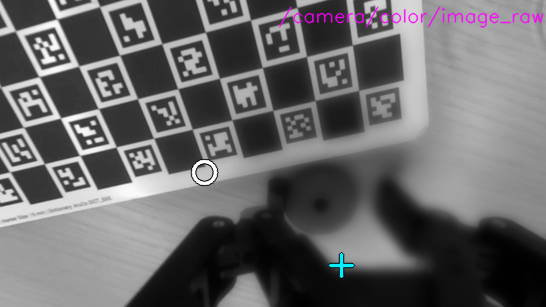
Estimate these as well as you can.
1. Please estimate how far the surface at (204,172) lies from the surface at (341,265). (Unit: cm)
9.6 centimetres.
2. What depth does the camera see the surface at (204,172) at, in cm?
15.9 centimetres.
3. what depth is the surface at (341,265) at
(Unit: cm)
18.2 centimetres.
